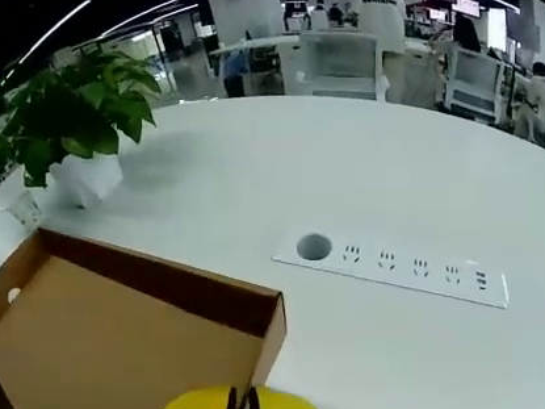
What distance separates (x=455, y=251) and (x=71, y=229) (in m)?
0.63

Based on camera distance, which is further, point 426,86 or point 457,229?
point 426,86

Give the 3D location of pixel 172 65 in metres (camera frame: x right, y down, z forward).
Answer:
(-1.965, -3.049, 5.103)

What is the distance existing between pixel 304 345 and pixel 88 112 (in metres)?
0.47

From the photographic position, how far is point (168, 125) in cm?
78.4

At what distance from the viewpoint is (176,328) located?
157 mm

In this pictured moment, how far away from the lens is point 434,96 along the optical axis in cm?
222.3

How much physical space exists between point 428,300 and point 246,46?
3446 millimetres

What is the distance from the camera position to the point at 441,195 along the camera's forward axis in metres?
0.38

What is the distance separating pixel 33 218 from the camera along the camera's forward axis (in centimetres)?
46.2

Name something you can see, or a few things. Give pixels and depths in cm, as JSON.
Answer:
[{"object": "lid", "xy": [124, 341], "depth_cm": 15.0}, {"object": "power strip", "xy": [393, 268], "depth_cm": 28.6}]

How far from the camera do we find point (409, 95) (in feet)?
7.68

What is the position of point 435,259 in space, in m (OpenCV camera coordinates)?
(0.197, 0.056, 0.288)

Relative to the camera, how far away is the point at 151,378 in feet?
0.43

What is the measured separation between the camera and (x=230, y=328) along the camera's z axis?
0.511 feet

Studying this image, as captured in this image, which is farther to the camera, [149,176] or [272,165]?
[149,176]

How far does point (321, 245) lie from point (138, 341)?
0.23 meters

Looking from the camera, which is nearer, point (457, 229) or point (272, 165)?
point (457, 229)
